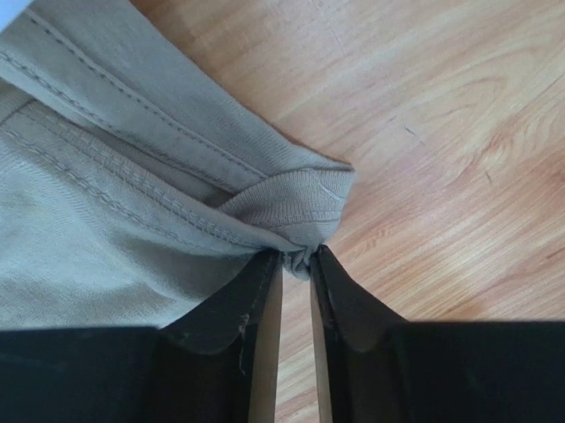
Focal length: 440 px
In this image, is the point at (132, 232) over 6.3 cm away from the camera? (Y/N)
Y
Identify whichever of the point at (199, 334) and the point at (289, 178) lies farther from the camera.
point at (289, 178)
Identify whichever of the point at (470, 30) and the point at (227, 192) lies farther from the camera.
point at (227, 192)
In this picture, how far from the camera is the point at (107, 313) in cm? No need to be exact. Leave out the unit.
16
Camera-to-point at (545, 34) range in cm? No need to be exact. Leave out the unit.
12
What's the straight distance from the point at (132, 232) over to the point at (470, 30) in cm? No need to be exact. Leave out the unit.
11
